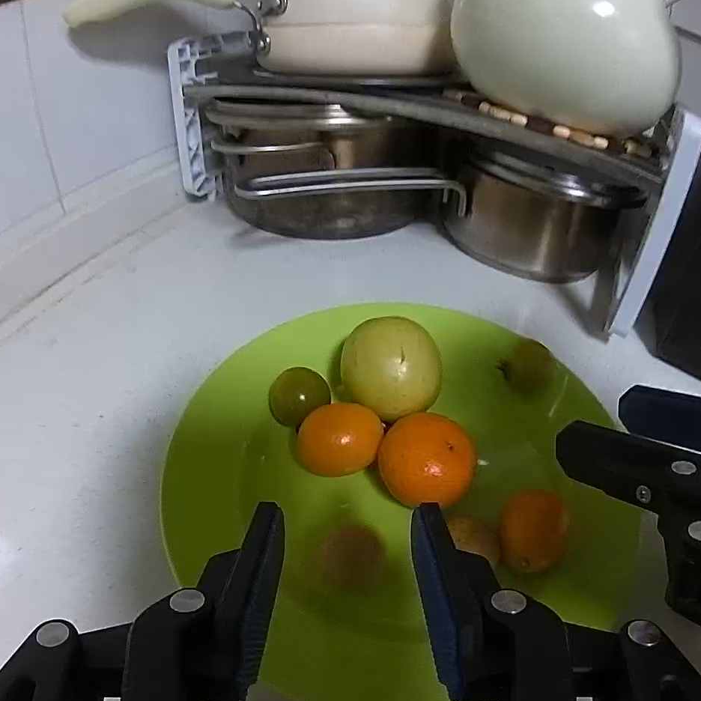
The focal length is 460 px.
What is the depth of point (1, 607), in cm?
15.5
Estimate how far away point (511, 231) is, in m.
0.310
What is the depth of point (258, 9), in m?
0.260
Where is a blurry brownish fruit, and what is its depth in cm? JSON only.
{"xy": [348, 556], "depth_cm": 17.5}
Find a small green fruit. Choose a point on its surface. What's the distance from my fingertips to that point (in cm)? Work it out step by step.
Where the fingertips would meet: pixel (346, 517), depth ≈ 13.1 cm
Small green fruit: pixel (299, 395), depth ≈ 21.2 cm
Forward = object depth - fingertip depth = 21.2 - 13.1 = 8.1 cm
Right of the fingertips ≈ -2.2 cm
Down from the fingertips ≈ -3.6 cm
Total distance = √(forward² + right² + down²) = √(8.1² + (-2.2)² + (-3.6)²) = 9.1 cm
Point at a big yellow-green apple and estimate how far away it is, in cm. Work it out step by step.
Pixel: (391, 367)
Edges: (340, 379), (440, 358)
Size in the image = √((440 - 340)² + (379 - 358)²) = 102 px
Real size ≈ 4.7 cm
Distance = focal length × real size / size in the image = 460 × 4.7 / 102 = 21.2 cm
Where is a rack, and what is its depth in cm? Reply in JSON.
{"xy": [428, 108], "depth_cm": 24.1}
